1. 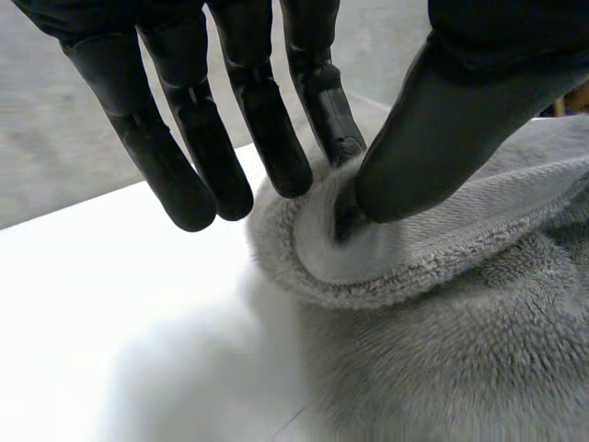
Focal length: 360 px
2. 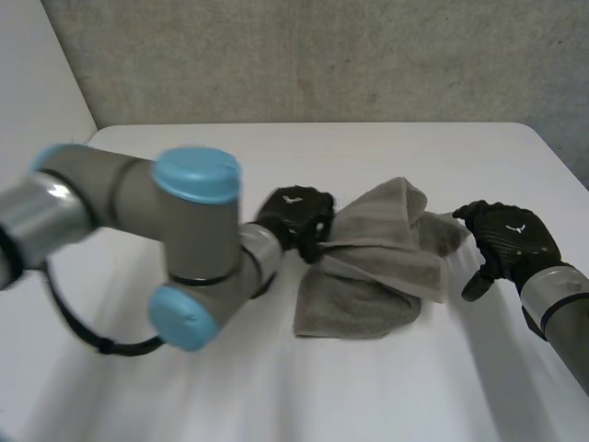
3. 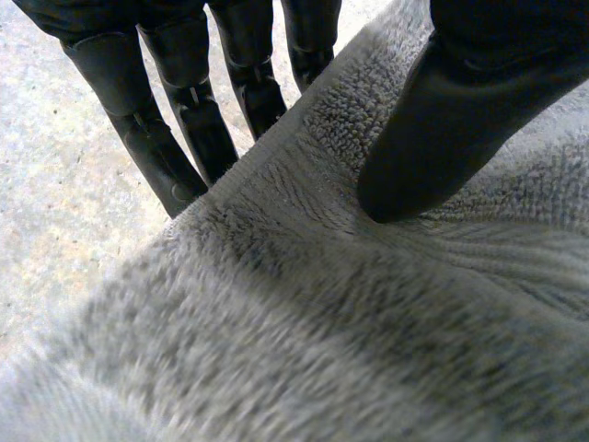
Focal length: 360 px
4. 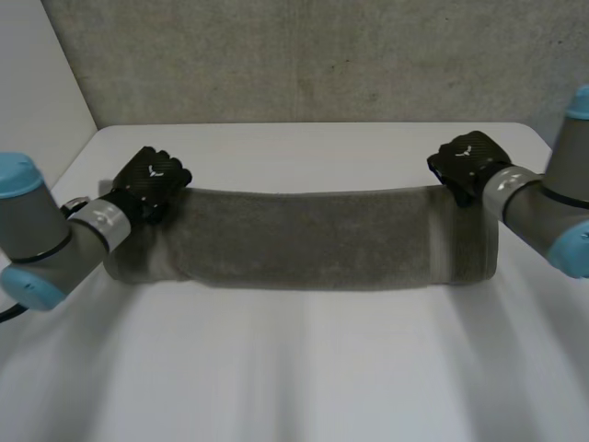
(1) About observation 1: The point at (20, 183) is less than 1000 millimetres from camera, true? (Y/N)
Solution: Y
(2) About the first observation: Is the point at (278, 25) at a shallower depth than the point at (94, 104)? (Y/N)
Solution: N
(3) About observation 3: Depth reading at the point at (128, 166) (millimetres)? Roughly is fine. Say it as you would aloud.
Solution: five hundred nine millimetres
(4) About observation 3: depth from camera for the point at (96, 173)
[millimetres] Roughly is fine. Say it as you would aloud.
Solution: four hundred eighty-nine millimetres
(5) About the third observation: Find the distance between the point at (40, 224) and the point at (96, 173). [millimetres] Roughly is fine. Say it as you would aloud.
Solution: ninety-four millimetres
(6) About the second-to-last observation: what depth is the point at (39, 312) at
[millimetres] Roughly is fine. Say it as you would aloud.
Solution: four hundred forty-seven millimetres
